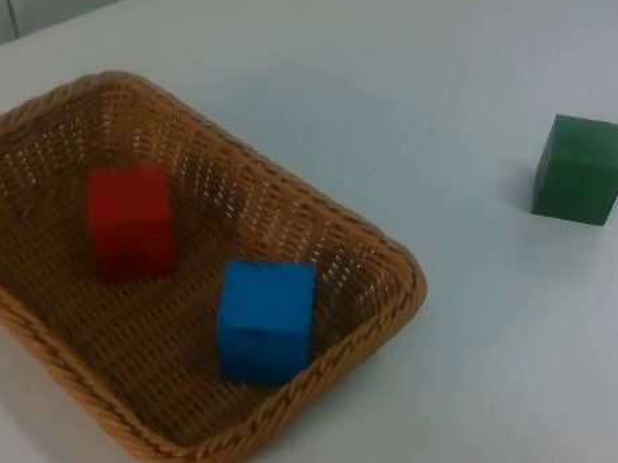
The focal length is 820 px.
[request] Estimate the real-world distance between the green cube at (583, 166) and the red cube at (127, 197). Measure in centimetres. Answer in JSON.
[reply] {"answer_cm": 29.2}
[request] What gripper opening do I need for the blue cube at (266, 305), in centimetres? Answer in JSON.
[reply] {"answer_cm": 4.9}
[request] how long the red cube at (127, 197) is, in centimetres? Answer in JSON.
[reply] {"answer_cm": 6.7}
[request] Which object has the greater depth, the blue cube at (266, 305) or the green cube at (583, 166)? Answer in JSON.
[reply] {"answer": "green cube"}
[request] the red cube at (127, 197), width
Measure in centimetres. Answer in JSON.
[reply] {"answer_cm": 4.7}
